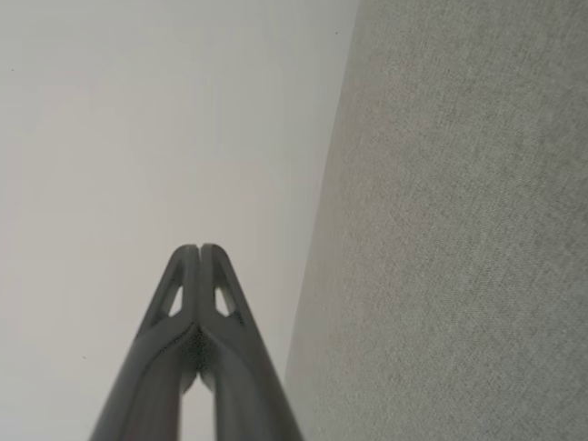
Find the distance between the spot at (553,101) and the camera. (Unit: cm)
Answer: 16.9 cm.
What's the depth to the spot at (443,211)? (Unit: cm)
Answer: 23.2 cm.
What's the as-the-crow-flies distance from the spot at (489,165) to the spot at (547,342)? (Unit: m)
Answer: 0.069 m.
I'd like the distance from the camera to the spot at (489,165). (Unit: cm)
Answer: 20.0 cm.
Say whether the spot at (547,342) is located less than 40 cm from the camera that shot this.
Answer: Yes.
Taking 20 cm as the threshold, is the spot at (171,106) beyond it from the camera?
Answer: Yes.
